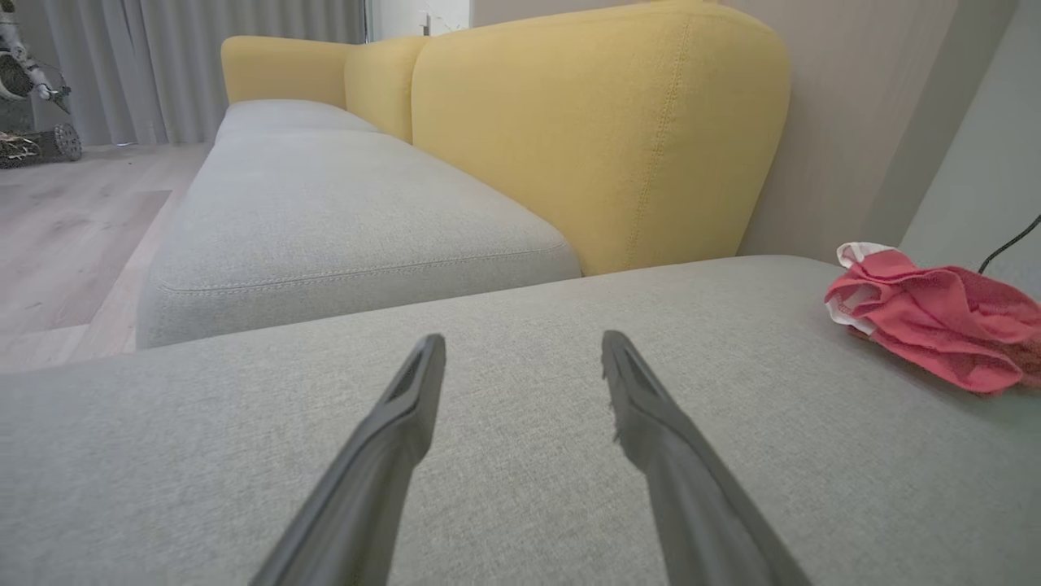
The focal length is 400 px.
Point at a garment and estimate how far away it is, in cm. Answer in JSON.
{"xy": [948, 318], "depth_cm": 26.5}
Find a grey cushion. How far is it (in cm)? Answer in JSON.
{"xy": [175, 442], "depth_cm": 17.9}
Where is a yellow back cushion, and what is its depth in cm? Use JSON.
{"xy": [608, 108], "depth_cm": 59.2}
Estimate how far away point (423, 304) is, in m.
0.334
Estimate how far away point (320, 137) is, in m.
1.045
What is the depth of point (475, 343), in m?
0.272
